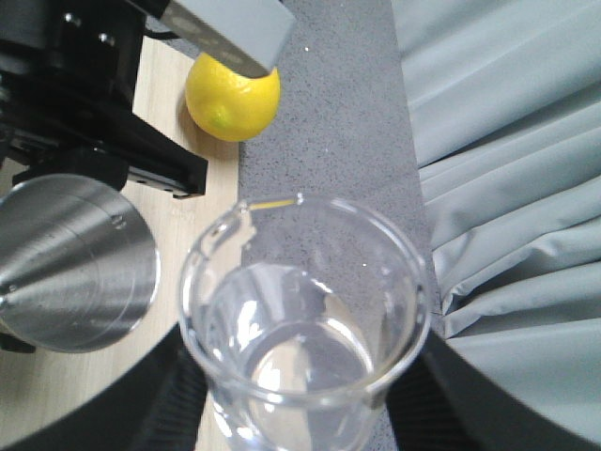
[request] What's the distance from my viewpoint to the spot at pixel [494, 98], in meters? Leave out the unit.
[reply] 0.58
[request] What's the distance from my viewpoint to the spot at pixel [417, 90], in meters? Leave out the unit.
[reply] 0.68
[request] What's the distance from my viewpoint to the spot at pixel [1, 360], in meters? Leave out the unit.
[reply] 0.21
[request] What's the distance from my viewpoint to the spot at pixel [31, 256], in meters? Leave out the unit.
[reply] 0.12
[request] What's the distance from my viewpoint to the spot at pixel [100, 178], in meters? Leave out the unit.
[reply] 0.17
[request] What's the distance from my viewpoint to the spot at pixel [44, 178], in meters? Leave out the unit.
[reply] 0.12
